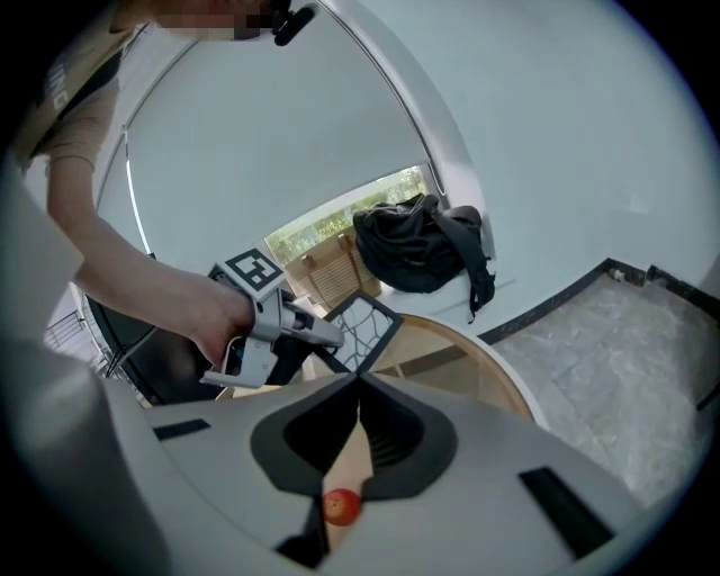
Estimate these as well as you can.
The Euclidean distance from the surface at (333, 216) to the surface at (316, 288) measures 44.6 cm.
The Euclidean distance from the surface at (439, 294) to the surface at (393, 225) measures 26.2 cm.
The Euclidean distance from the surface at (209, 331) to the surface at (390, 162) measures 71.3 cm.
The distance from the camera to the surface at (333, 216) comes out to 83.2 cm.
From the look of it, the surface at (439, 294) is 51.7 cm from the camera.
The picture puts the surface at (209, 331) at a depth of 12.5 cm.
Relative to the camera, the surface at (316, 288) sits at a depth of 58.7 cm.
